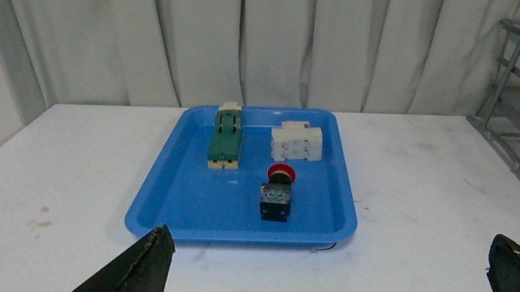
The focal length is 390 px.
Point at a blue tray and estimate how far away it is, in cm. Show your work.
Position in the image: (182, 192)
Opposite edges: (150, 169), (348, 181)
Size in the image = sqrt((348 - 150)^2 + (181 - 169)^2) = 198 px
Actual size: about 26.4 cm
Distance from the camera = focal length * actual size / size in the image = 390 * 26.4 / 198 = 52.0 cm
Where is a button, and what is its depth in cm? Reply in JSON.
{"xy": [277, 192], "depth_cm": 48.1}
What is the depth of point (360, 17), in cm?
63.4
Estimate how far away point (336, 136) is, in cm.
62.4
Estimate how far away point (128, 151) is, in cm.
62.4
